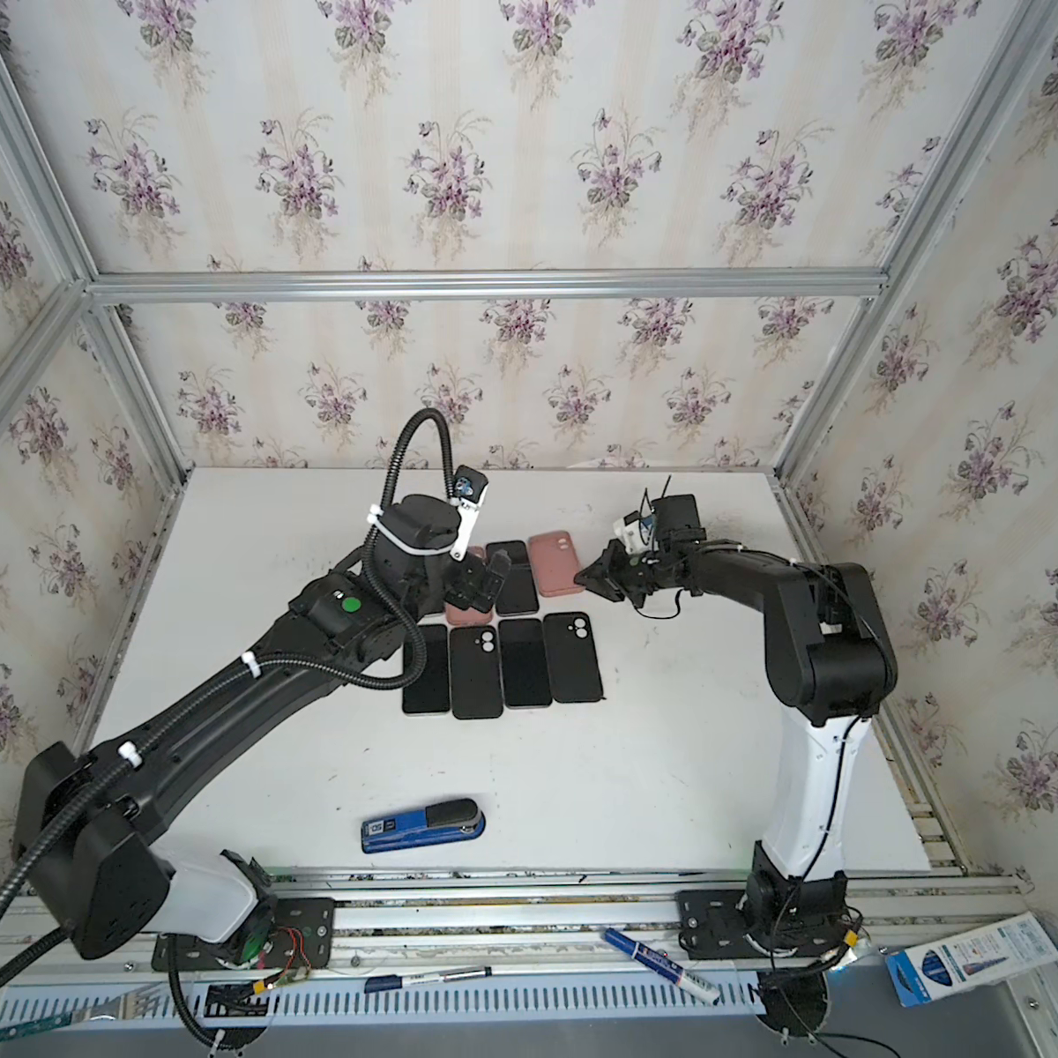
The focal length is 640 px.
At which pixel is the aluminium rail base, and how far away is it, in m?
(415, 912), 0.762 m
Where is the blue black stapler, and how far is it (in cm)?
(442, 819), 78.3 cm
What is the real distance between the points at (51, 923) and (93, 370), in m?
0.841
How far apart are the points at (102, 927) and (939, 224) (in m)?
1.228
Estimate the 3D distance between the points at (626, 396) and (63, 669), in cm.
102.1
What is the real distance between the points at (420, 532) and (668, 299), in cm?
74.1
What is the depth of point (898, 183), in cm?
90.1
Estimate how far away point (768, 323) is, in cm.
107.6
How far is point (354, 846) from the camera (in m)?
0.807
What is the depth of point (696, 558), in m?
0.789
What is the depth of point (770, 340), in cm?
109.8
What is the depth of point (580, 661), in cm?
97.5
